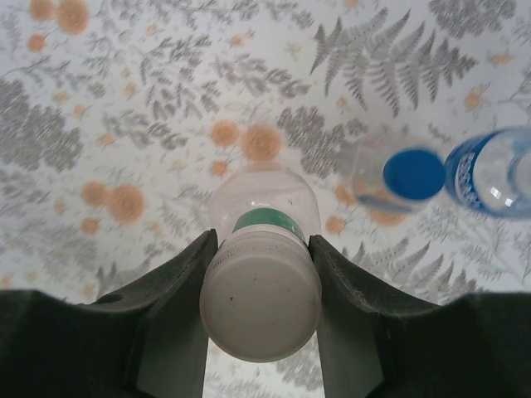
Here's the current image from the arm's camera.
Question: If this photo were rotated 90 degrees counterclockwise, would the blue-labelled bottle at <499, 170> end up above or below the blue cap at <412, 174>?
Answer: Above.

Question: Reading the image from right to left, which do you come to first, the white bottle cap at <260, 302> or the blue cap at <412, 174>?
Answer: The blue cap.

Question: Consider two statements: the blue-labelled bottle at <499, 170> is to the right of the white bottle cap at <260, 302>, and the blue-labelled bottle at <499, 170> is to the left of the white bottle cap at <260, 302>. Which statement holds, the second claim or the first claim?
Answer: The first claim.

Question: Cutting a taut straight cable from the camera to each object, which object, the blue cap at <412, 174> or the white bottle cap at <260, 302>, gets the longer cable?
Answer: The blue cap.

Question: If an editor dragged the two together until they overlapped, respecting occlusion by depth, which of the white bottle cap at <260, 302> or the blue cap at <412, 174> would stay fully visible?
Answer: The white bottle cap.

